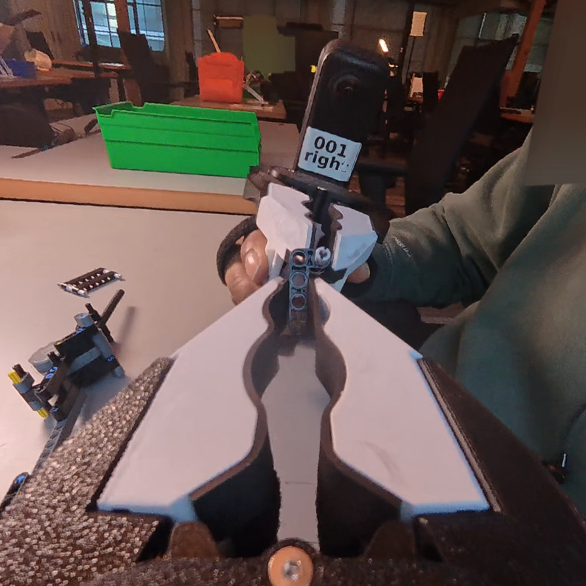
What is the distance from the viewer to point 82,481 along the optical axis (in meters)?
0.066

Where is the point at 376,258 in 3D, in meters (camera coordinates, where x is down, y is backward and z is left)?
(-0.032, -0.386, -0.083)

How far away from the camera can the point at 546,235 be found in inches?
10.56

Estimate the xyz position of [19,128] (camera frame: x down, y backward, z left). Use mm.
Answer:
(-369, -944, 622)

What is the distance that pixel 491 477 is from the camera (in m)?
0.065

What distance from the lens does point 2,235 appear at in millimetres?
550

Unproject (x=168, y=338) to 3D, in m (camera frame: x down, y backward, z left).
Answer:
(0.045, -0.371, 0.117)

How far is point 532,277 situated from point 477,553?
0.254 metres

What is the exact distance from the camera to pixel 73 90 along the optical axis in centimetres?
403.1

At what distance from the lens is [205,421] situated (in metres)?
0.078

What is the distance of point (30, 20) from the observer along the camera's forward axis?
13.914 feet

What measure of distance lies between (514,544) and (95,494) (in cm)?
6.7

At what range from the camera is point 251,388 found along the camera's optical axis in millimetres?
86

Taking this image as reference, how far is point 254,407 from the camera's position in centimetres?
8.1
